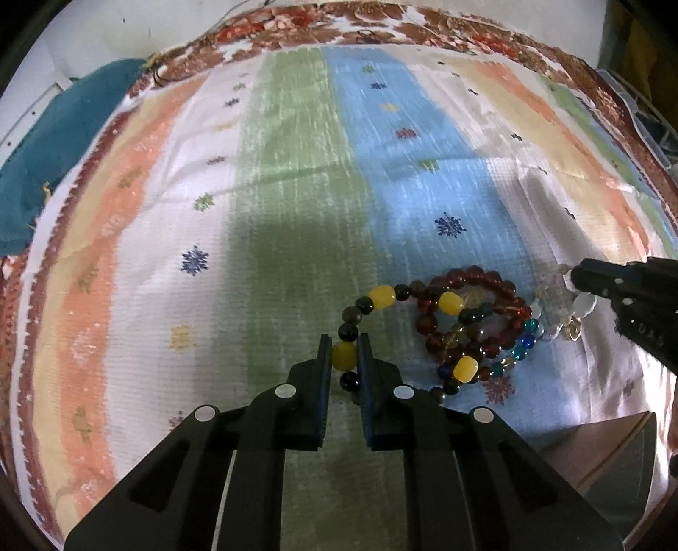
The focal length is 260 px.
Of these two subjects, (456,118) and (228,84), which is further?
(228,84)

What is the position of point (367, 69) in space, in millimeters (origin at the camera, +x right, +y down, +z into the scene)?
(35, -309, 290)

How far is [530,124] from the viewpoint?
0.240m

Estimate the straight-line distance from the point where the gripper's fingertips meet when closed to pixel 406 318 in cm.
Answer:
4.3

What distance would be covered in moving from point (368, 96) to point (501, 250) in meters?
0.232

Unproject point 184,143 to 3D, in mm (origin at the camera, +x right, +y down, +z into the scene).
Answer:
(-184, -158, 229)

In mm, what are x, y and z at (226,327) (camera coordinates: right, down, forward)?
(-70, 29, 144)

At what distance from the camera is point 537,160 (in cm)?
20.4

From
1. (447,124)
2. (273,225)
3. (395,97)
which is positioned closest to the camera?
(273,225)

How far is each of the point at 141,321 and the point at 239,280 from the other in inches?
3.29

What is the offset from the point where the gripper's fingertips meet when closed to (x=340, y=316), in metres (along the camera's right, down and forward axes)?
(-0.001, -0.014, 0.019)

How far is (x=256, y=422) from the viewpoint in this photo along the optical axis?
6.4 cm

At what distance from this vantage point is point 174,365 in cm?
13.1

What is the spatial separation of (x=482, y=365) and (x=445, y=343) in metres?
0.031

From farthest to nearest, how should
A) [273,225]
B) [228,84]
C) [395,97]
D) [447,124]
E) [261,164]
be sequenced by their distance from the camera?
[228,84]
[395,97]
[447,124]
[261,164]
[273,225]

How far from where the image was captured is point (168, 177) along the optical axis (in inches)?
8.12

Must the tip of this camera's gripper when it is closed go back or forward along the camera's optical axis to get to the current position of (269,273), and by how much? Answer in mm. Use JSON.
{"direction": "forward", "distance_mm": 31}

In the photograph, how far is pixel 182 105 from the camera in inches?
10.99

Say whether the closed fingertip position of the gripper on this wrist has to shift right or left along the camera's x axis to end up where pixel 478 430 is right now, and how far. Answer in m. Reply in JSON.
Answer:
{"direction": "right", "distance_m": 0.039}

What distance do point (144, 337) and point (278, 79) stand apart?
35.6 cm

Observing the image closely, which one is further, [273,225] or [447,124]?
[447,124]

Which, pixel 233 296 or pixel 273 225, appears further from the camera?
pixel 273 225

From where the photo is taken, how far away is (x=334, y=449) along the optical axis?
0.113 m

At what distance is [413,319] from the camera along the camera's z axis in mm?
149

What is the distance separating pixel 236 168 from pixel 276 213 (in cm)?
7.3

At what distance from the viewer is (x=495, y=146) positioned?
21.0 cm

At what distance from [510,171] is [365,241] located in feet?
0.534
